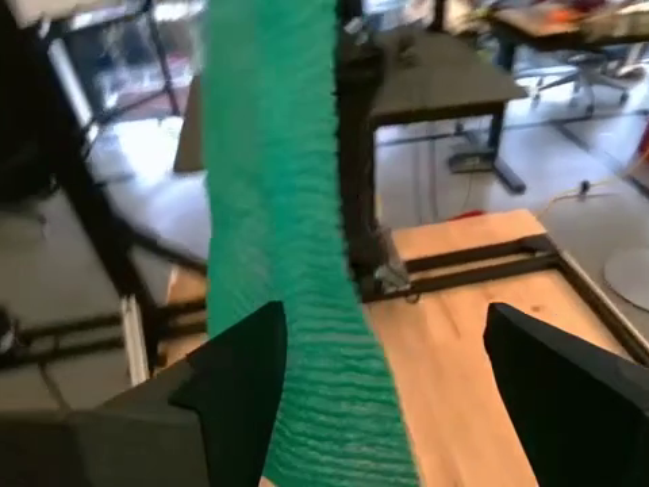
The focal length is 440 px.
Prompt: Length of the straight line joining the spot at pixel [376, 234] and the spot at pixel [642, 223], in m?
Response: About 1.999 metres, straight-line.

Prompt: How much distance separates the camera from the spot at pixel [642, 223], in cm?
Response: Approximately 203.7 centimetres.

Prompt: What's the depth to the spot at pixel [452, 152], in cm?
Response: Close to 268.1 centimetres.

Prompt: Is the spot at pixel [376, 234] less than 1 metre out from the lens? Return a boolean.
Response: true

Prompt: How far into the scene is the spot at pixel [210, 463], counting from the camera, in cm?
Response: 6.2 centimetres from the camera.

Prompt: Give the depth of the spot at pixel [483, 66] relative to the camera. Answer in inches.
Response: About 41.6 inches from the camera.

